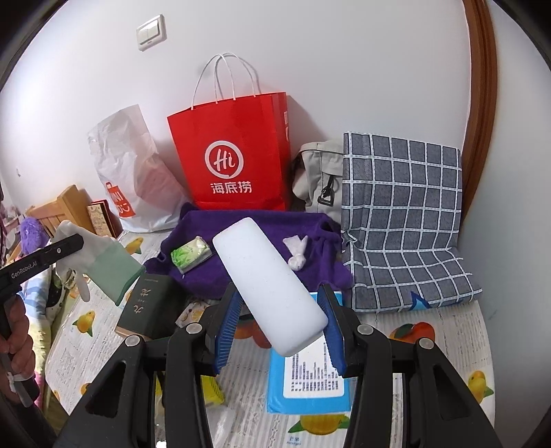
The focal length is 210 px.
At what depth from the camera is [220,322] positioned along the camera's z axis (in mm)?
77

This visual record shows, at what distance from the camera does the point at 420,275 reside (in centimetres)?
30.8

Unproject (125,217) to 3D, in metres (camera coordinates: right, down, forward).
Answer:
(-0.393, -0.043, 0.434)

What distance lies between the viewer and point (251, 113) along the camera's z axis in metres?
0.334

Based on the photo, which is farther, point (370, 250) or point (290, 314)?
point (370, 250)

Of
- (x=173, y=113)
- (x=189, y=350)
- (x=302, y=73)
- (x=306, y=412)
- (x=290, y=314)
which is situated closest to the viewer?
(x=189, y=350)

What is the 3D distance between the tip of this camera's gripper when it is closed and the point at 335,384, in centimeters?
14.4

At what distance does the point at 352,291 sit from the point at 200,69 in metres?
0.556

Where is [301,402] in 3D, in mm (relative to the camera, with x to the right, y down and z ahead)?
(22, 173, 167)

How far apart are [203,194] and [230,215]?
0.087m

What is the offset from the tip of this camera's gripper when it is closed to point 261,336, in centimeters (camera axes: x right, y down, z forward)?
(-2.9, 11.4, 15.8)

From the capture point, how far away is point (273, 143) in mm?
369

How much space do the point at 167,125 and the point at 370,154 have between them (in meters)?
0.503

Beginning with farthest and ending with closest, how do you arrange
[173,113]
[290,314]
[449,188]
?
[173,113]
[449,188]
[290,314]

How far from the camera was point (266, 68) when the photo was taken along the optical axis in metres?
0.354

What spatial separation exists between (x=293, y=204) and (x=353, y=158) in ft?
0.682

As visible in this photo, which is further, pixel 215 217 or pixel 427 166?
pixel 215 217

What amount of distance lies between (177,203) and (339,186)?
380mm

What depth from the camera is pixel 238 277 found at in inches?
4.13

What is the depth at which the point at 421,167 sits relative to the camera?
1.032 ft

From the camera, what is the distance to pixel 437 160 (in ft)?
1.004

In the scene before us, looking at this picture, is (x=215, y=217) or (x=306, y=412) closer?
(x=306, y=412)

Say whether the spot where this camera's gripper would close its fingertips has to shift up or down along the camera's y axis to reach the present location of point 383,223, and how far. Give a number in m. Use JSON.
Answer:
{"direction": "up", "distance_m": 0.056}

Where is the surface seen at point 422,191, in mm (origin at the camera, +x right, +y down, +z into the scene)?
(263, -79, 325)

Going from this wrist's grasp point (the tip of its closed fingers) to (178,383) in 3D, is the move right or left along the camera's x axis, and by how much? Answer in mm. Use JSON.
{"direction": "left", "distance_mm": 30}

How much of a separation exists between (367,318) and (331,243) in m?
0.147

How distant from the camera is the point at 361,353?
0.065m
